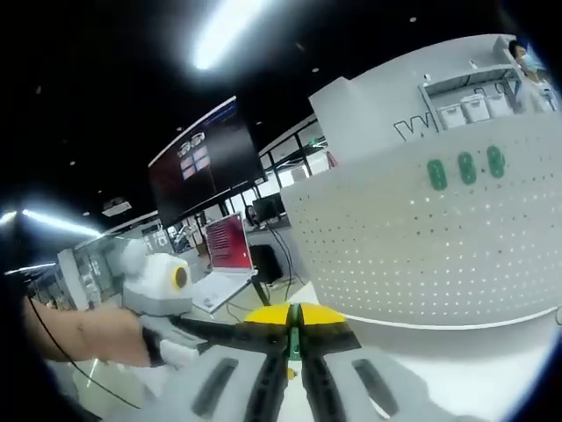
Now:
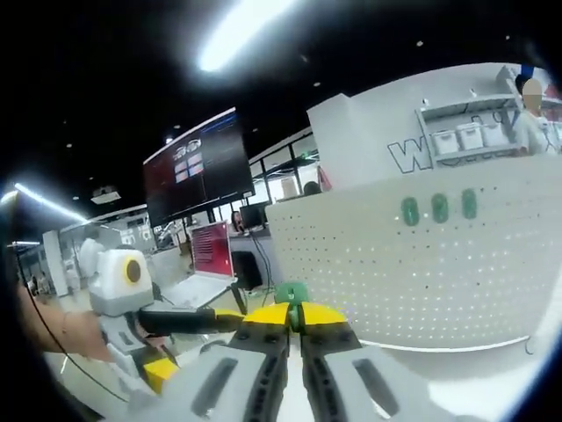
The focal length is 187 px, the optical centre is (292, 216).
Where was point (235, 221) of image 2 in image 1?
[249, 216]
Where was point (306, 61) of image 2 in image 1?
[302, 48]
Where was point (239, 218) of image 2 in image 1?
[253, 212]
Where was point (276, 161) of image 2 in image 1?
[284, 152]
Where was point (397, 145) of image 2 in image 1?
[403, 123]
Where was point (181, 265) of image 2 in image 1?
[199, 266]
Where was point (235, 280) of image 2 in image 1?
[255, 272]
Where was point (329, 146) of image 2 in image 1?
[336, 129]
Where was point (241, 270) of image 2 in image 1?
[261, 263]
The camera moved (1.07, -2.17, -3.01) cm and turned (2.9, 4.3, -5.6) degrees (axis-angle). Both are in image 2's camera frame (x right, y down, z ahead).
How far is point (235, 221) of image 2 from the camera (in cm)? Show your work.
In image 1: (249, 216)
Lens distortion: small
Corrected for the turn = (249, 216) rotated by (-2.9, -4.3, 5.6) degrees = (234, 221)
Shift in x = 234 − 235 = -1 px, too small to triangulate
Depth ≈ 339.9 cm
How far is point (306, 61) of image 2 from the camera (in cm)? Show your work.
In image 1: (302, 48)
Lens distortion: too large to triangulate
Depth ≈ 166.0 cm
